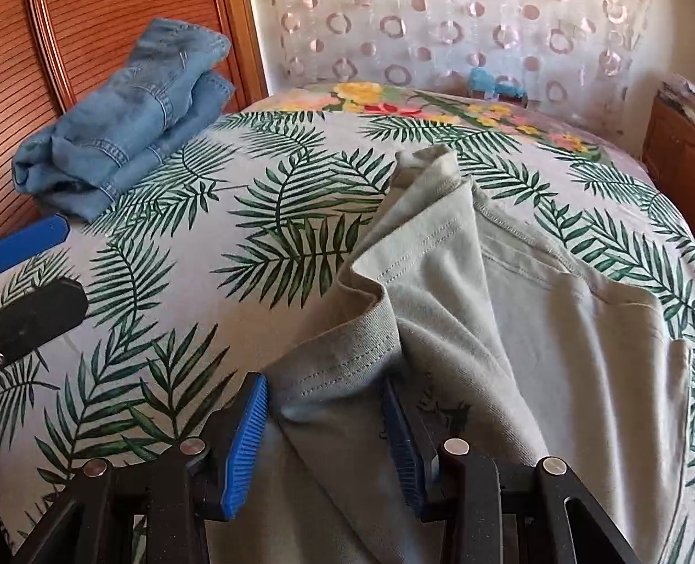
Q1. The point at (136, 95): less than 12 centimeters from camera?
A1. nope

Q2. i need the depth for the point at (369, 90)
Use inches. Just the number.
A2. 45.4

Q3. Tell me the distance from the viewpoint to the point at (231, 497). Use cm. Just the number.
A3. 6.1

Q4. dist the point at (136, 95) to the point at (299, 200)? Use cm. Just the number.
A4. 21.1

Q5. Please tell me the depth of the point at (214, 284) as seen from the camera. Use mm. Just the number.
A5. 157

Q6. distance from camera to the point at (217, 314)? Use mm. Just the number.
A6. 143

